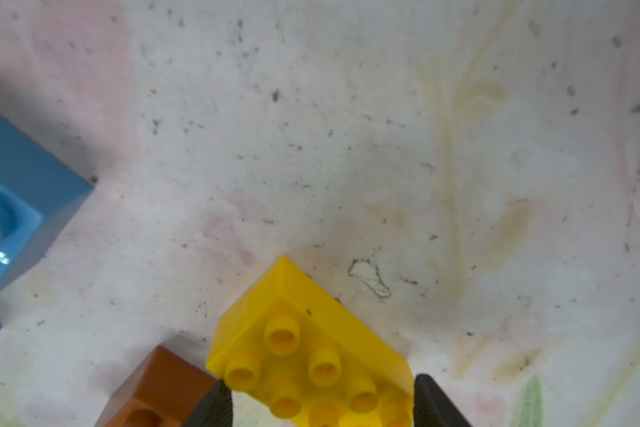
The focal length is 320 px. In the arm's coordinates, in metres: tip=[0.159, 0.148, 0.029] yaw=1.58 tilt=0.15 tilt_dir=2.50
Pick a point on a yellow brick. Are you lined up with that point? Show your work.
Yellow brick: pixel (312, 354)
Spot straight below the gripper: (321, 397)
Offset right in the picture ≈ -0.003 m
Offset up in the picture ≈ 0.016 m
Picture right, in the arm's axes = (cos(yaw), sin(yaw)) = (cos(1.58), sin(1.58)) = (-0.009, 1.000)
Picture up, in the arm's axes = (-sin(yaw), cos(yaw)) = (-1.000, -0.009)
Move = offset right · picture right + offset up · picture up = -0.003 · (-0.009, 1.000) + 0.016 · (-1.000, -0.009) = (-0.016, -0.003) m
Target = tip + move = (0.159, 0.148) + (-0.016, -0.003) = (0.143, 0.145) m
Distance to move = √((-0.016)² + (-0.003)²) = 0.016 m
Lined up (within 0.02 m)? 0.016 < 0.02, so yes
